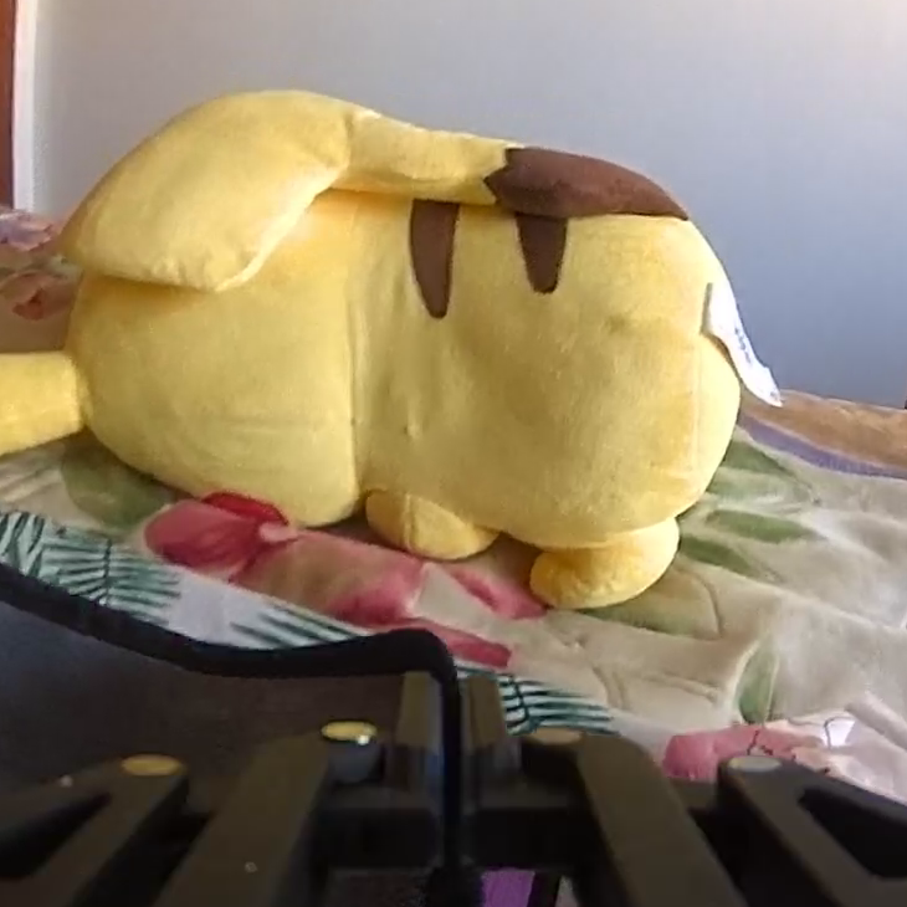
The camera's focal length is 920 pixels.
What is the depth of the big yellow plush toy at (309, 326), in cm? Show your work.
Real size ≈ 21.7 cm
Edges: (272, 504), (355, 107)
Apparent size = √((355 - 272)² + (504 - 107)²) = 406 px
Depth = focal length · real size / apparent size = 920 · 21.7 / 406 = 49.2 cm
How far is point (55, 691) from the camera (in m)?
0.185
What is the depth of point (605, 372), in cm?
43.0
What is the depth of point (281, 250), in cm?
46.2
